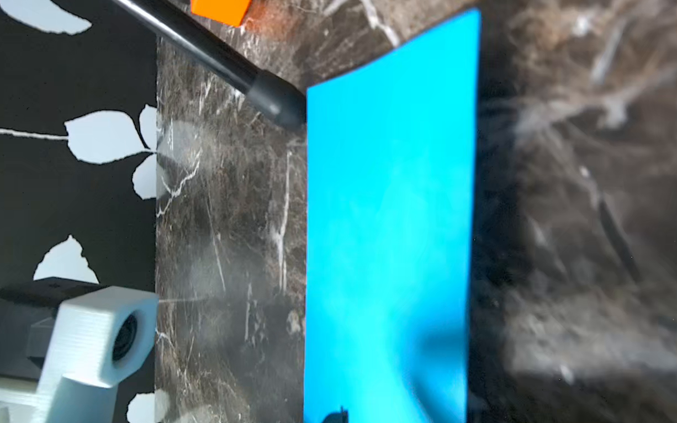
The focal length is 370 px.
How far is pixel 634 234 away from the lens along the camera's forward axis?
0.064m

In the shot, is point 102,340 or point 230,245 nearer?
point 102,340

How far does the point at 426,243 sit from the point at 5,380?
15.3 cm

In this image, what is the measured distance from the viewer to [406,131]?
0.348 ft

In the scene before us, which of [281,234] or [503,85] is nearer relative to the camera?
[503,85]

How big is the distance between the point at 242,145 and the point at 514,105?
0.690ft

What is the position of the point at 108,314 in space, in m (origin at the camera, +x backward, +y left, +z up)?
(-0.154, 0.083, -0.035)

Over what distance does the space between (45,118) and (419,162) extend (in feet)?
2.107

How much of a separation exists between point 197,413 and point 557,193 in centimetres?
40.1

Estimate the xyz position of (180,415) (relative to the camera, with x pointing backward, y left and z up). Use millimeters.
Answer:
(-453, 171, -213)

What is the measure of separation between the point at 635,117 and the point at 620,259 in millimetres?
26

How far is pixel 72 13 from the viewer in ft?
1.948

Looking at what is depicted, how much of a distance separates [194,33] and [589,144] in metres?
0.152

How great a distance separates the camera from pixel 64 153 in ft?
1.948

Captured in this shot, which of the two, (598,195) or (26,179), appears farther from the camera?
(26,179)

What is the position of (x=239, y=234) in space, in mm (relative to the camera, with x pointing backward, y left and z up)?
(-273, 65, -15)

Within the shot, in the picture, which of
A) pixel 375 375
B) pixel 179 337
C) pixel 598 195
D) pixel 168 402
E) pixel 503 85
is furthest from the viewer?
pixel 168 402

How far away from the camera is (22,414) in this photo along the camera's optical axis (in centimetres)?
14.8

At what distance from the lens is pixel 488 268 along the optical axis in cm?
9.3

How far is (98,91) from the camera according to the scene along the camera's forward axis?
609 millimetres

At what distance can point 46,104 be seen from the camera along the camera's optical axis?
58.3 centimetres

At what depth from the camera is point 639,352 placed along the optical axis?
63 mm

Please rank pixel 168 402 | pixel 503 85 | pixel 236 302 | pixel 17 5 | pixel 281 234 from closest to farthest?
pixel 503 85
pixel 281 234
pixel 236 302
pixel 168 402
pixel 17 5
